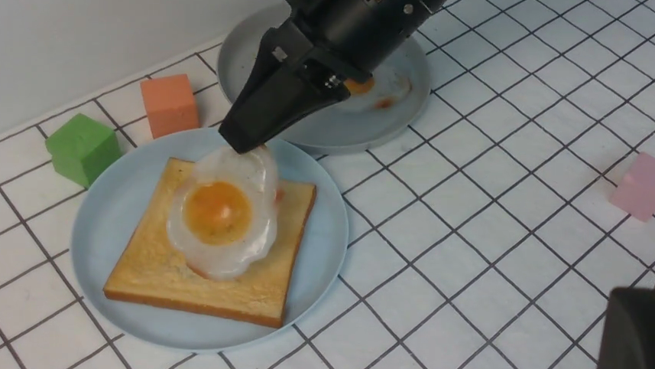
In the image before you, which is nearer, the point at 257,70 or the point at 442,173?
the point at 257,70

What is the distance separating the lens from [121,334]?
46.4 cm

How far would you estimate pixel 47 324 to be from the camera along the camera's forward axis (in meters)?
0.465

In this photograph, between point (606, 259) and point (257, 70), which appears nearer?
point (257, 70)

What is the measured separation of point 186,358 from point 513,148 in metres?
0.324

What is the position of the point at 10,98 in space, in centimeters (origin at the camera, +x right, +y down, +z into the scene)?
(-24.0, -6.6, 54.8)

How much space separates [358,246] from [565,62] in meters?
0.317

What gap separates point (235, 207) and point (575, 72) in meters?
0.392

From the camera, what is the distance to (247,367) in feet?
1.492

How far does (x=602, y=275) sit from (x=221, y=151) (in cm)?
30.1

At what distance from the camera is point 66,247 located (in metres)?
0.503

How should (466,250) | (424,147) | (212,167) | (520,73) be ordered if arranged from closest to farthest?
(212,167), (466,250), (424,147), (520,73)

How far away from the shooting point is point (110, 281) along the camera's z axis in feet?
1.525

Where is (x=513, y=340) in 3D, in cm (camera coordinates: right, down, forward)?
(13.1, 10.9, 47.9)

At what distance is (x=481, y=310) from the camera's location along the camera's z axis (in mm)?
493

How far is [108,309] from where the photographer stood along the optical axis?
0.468 metres

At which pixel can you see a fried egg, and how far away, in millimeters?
(220,213), 459 millimeters

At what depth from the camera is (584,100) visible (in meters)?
0.644
